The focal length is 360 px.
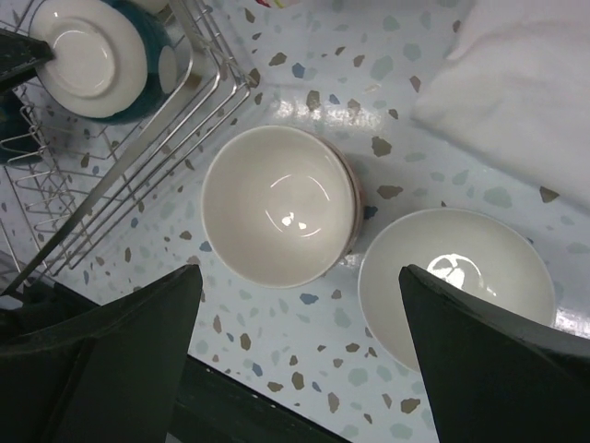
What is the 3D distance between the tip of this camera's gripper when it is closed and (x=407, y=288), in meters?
0.044

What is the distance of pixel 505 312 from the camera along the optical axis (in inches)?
3.65

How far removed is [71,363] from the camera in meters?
0.067

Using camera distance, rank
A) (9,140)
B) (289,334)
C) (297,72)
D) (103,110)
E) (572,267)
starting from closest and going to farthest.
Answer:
(572,267)
(103,110)
(297,72)
(289,334)
(9,140)

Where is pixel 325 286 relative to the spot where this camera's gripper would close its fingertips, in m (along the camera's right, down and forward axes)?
(0.024, 0.038, 0.195)

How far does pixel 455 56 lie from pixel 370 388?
284 mm

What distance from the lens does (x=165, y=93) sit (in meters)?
0.320

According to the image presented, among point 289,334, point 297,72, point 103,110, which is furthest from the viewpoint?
point 289,334

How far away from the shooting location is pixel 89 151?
48.9 centimetres

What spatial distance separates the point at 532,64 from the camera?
232mm

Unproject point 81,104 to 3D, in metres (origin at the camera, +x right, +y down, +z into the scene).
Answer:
(-0.183, -0.101, 0.297)

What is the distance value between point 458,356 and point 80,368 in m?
0.087

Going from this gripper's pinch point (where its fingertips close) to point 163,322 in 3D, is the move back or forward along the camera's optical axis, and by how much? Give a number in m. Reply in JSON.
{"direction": "back", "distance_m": 0.041}

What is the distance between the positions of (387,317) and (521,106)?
0.170 m

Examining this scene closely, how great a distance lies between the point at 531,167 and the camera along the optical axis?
24.0cm

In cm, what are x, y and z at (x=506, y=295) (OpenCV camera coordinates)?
(15.6, 5.2, 27.4)

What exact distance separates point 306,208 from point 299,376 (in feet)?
0.566

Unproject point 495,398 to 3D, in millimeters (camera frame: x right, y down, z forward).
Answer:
(41, 36, 75)

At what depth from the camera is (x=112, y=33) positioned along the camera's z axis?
0.276 metres

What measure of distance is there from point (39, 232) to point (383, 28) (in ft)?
1.893

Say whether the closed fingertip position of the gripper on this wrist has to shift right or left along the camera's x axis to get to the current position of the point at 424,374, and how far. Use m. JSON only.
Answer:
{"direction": "right", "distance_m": 0.042}

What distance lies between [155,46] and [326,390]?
1.140 ft

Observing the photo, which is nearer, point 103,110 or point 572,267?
point 572,267

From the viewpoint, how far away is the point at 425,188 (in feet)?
0.965

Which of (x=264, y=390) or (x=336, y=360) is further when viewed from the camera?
(x=264, y=390)

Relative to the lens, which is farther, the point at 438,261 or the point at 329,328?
the point at 329,328

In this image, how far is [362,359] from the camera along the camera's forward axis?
33.3 centimetres
